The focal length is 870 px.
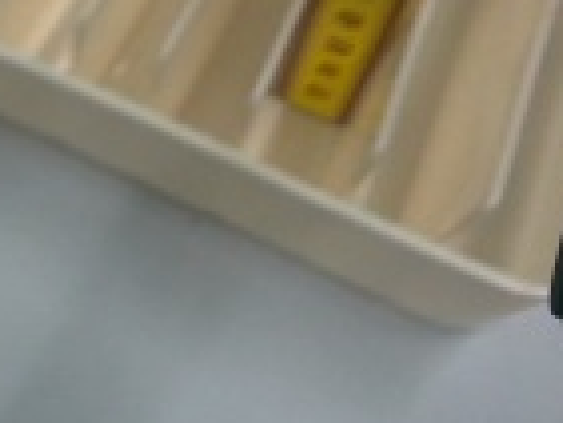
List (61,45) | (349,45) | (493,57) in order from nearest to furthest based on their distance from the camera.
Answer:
(349,45)
(61,45)
(493,57)

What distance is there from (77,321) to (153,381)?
0.03 m

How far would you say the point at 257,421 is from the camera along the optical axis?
0.24 meters

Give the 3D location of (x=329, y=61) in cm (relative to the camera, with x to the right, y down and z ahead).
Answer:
(1.3, -4.2, 25.0)

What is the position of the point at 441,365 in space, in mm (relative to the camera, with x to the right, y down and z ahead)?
(41, 41, 261)

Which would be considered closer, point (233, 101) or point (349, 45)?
point (349, 45)

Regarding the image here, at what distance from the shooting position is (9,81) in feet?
0.72

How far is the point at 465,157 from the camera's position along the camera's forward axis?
27.5 cm

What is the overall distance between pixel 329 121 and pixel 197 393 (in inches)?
3.58

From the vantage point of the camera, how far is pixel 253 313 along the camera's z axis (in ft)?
0.83

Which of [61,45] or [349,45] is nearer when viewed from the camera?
[349,45]

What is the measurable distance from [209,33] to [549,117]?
0.11 m

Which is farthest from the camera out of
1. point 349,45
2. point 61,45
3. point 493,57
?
point 493,57

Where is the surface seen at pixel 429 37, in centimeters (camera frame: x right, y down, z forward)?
(4.6, -5.7, 29.9)

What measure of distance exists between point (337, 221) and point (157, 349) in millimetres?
63

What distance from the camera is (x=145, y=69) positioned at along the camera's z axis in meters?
0.27

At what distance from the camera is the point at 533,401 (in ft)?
0.86

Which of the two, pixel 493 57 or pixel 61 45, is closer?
pixel 61 45

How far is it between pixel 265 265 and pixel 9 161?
0.08 meters

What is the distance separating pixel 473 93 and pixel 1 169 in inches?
5.78

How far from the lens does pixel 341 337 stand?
10.10 inches

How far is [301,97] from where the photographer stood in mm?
267

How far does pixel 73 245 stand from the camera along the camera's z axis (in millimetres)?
246
